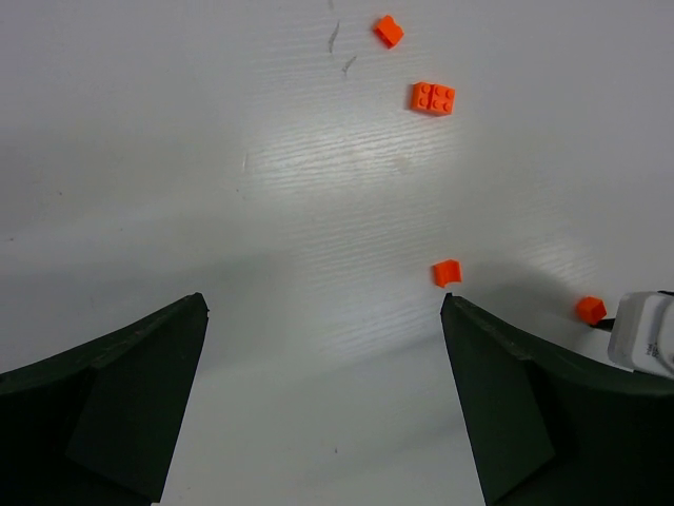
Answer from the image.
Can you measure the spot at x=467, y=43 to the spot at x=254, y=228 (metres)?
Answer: Straight line: 0.19 metres.
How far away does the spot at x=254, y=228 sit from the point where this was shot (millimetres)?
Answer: The camera is 246 millimetres from the spot at x=254, y=228.
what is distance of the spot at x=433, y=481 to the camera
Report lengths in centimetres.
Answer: Roughly 33 centimetres from the viewpoint.
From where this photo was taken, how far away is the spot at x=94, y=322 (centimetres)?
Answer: Estimated at 23 centimetres.
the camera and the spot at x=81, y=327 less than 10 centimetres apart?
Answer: No
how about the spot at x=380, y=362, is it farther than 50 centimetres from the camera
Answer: No
